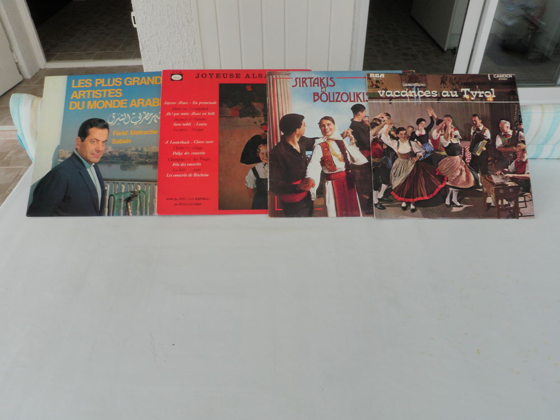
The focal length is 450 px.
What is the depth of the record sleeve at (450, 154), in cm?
91.7
